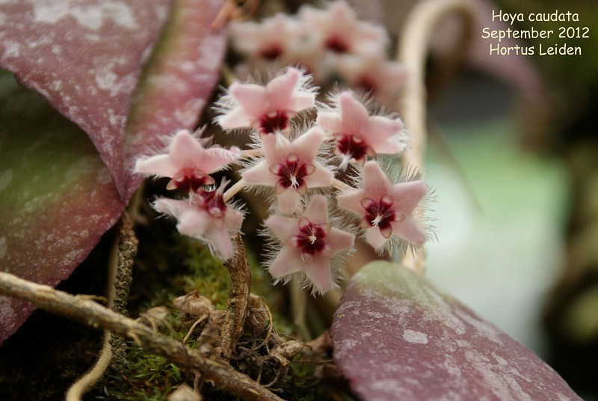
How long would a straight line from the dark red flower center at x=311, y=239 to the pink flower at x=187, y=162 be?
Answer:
Measured point to point, the dark red flower center at x=311, y=239 and the pink flower at x=187, y=162 are 1.9 centimeters apart.
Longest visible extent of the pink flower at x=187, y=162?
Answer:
Taking its longest dimension, the pink flower at x=187, y=162 measures about 1.4 centimeters.
